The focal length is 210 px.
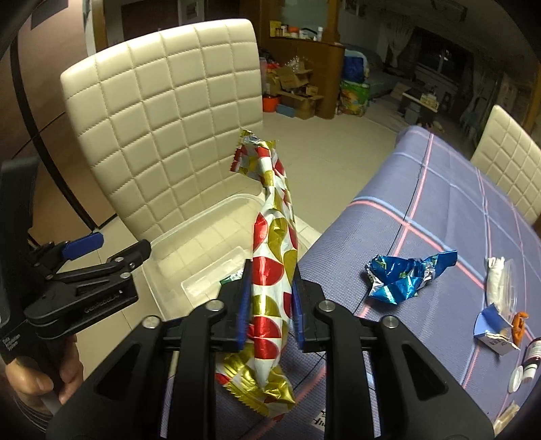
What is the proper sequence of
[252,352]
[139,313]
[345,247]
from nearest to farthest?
[252,352] → [345,247] → [139,313]

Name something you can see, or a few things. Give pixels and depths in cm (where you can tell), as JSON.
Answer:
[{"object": "small dark bottle", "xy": [533, 355]}, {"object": "crumpled blue foil wrapper", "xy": [402, 278], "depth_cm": 13.4}, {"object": "desk", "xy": [440, 210], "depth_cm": 21.9}]

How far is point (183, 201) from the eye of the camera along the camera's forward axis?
45.2 cm

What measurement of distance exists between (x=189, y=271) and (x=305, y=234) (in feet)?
1.057

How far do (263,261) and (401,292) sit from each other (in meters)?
0.114

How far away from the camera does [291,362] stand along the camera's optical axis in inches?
4.79

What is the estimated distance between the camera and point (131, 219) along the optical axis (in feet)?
1.170

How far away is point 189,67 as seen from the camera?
0.934 feet

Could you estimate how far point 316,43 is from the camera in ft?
4.918

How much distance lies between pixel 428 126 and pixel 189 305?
3.502 m

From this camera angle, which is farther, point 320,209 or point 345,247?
point 320,209

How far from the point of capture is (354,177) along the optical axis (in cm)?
144.3

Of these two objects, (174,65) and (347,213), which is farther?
(174,65)

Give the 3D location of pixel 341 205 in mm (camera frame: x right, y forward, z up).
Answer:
(448, 1263, 72)

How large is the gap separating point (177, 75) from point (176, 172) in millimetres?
197

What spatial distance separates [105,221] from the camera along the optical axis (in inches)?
43.29

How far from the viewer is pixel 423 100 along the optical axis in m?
2.036

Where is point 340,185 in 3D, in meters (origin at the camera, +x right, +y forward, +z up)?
(0.489, 1.377, 0.215)
